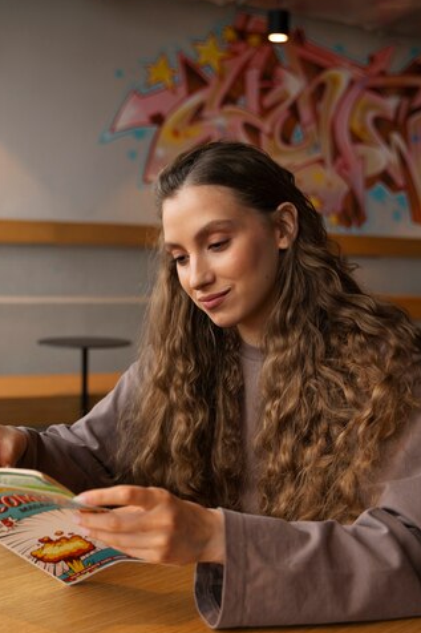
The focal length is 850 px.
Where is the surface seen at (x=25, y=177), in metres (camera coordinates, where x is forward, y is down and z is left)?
(5.11, -0.84, 1.11)

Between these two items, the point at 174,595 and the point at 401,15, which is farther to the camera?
the point at 401,15

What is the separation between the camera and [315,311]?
55.3 inches

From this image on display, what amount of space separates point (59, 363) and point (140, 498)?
4.38 meters

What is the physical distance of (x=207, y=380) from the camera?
1527 millimetres

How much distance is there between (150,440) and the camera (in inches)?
59.0

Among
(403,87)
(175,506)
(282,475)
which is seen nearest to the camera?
(175,506)

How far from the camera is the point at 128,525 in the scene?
94 centimetres

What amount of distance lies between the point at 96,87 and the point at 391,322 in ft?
14.1

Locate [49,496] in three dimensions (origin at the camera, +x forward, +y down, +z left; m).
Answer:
(0.92, 0.19, 0.17)

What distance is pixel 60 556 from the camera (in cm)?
111

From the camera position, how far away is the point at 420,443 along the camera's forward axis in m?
1.17

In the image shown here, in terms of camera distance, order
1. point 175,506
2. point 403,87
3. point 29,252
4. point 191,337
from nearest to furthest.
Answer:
point 175,506 → point 191,337 → point 29,252 → point 403,87

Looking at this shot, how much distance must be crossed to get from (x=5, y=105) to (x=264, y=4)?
1.69 m

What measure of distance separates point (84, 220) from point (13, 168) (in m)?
0.53

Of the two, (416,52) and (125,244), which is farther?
(416,52)

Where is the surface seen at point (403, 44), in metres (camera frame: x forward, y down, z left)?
(6.27, -2.01, -1.42)

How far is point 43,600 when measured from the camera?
1074 mm

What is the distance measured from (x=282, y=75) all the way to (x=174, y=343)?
4.63 m

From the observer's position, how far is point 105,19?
5.24m

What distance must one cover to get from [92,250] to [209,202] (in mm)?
3905

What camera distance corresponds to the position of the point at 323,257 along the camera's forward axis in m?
1.44

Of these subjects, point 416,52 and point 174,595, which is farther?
point 416,52
